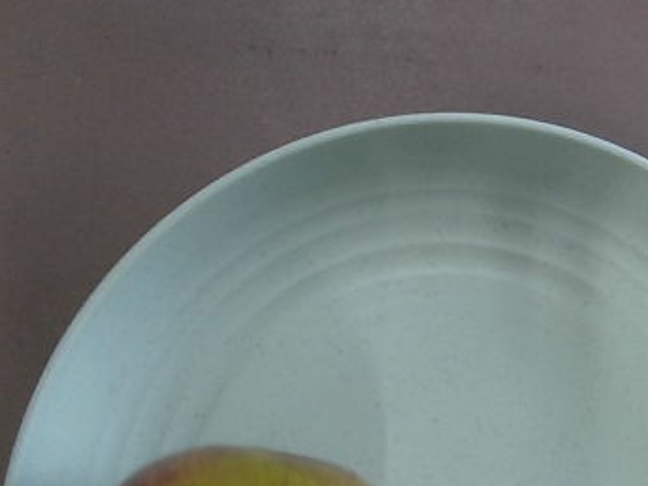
Q1. How far is pixel column 208, row 449 from me, looking through this camera? Tell me briefly.
A1. About 233 mm from the camera.

Q2. i need the depth for pixel column 176, row 413
Tell me briefly.
A2. Maybe 240 mm.

Q3. Is pixel column 502, row 358 nearer than 99 mm to the camera or not? Yes or no?
A3. No.

Q4. I'm checking: pixel column 38, row 347 further than 100 mm from the camera? Yes or no?
A4. Yes.

Q5. How far away does pixel column 490, row 221 sit from the point where this was shot? Tell me briefly.
A5. It's roughly 246 mm from the lens.

Q6. how far apart pixel column 264, row 191 and pixel column 208, row 449
Tell me briefly.
A6. Roughly 70 mm.

Q7. What distance is pixel column 360, row 454 from the camera at? Tell me briefly.
A7. Around 243 mm.

